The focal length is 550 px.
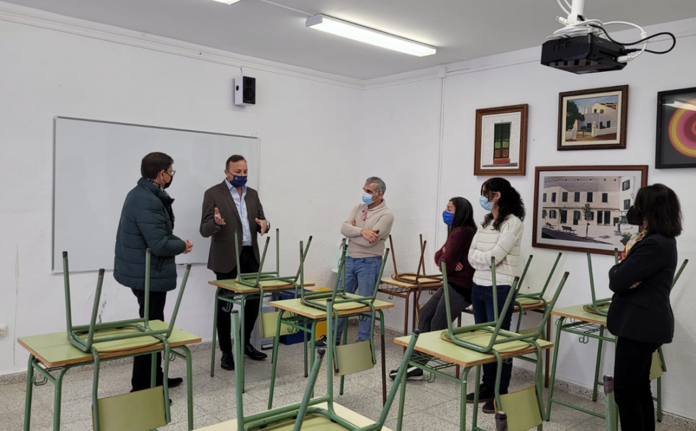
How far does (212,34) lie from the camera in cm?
423

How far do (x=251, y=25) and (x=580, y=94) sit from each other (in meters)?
2.42

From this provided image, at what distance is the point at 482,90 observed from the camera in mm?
4668

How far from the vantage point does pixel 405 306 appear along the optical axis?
4.89m

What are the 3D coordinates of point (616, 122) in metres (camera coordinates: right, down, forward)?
(1.86, -0.65, 3.81)

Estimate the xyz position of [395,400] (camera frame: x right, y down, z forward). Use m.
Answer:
(0.32, 1.23, 3.68)

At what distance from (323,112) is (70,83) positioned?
2.34 meters

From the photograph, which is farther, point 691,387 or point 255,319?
point 255,319

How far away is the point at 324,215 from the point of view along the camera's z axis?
555cm

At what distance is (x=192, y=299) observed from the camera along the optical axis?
463 centimetres

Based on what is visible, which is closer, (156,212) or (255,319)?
(156,212)

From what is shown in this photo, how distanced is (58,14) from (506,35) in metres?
3.16

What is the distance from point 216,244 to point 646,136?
315 cm

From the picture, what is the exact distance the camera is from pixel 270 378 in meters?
3.79

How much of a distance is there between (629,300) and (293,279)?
7.00 ft

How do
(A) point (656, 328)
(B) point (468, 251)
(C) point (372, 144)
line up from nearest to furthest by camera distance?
(A) point (656, 328), (B) point (468, 251), (C) point (372, 144)

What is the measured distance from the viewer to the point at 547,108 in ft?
13.8

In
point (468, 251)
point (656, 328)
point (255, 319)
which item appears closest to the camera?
point (656, 328)

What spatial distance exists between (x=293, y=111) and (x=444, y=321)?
249 centimetres

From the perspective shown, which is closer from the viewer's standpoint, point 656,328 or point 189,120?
point 656,328

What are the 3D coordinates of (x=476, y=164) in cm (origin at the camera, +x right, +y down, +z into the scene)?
(109, -43, 466)

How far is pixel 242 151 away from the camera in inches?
192

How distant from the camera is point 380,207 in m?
4.71
